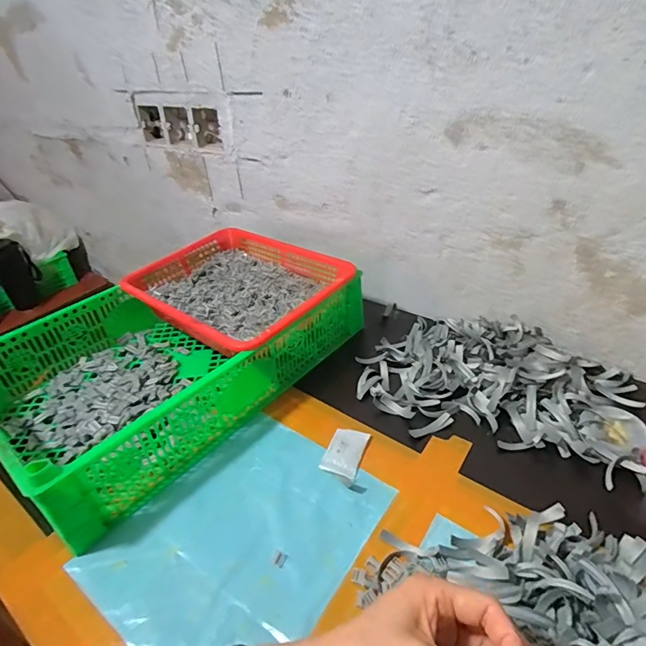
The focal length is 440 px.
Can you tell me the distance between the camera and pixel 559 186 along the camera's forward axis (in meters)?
0.509

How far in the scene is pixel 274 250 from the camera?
2.396 feet

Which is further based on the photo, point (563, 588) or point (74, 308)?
point (74, 308)

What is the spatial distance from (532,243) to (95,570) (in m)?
0.600

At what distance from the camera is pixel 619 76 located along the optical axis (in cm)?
42.9

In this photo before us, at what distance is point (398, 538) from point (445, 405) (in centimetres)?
18.3

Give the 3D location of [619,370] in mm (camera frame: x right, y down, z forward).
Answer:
(380, 61, 559)

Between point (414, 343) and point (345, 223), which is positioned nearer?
point (414, 343)

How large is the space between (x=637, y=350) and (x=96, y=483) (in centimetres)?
63.1

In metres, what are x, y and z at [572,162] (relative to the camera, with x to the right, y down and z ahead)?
(0.280, -0.180, 0.489)

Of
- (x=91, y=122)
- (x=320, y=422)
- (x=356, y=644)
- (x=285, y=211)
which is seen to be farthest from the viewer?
(x=91, y=122)

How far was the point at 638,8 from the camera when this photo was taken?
0.400m

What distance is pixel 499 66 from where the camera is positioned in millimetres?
486

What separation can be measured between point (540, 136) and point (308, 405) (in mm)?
420

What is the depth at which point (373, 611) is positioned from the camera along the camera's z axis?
274 mm

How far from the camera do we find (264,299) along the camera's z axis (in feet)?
2.194

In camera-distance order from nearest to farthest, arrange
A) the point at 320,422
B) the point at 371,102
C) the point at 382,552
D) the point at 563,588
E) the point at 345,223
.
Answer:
the point at 563,588
the point at 382,552
the point at 320,422
the point at 371,102
the point at 345,223

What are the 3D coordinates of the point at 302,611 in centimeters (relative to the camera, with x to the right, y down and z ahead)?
(-1.7, 23.9, 36.1)

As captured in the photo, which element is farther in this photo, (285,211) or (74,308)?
(285,211)

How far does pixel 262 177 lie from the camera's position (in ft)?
2.563

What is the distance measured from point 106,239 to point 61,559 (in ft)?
3.588

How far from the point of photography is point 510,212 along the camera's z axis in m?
0.548

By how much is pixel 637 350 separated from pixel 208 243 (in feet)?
2.134
